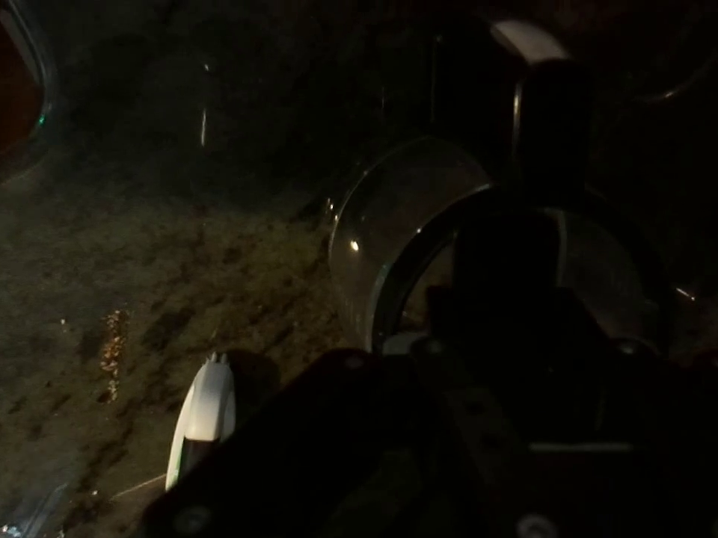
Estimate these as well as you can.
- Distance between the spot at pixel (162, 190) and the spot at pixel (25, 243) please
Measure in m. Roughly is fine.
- 0.09 m
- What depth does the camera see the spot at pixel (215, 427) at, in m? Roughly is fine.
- 0.33 m
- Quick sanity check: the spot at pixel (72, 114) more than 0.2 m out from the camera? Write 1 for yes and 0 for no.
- 1
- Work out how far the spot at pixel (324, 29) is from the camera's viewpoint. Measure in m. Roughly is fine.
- 0.32 m
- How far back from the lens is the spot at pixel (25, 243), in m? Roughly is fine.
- 0.34 m
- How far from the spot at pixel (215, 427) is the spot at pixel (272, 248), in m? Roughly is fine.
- 0.11 m
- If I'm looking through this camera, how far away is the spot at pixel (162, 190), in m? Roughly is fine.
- 0.34 m
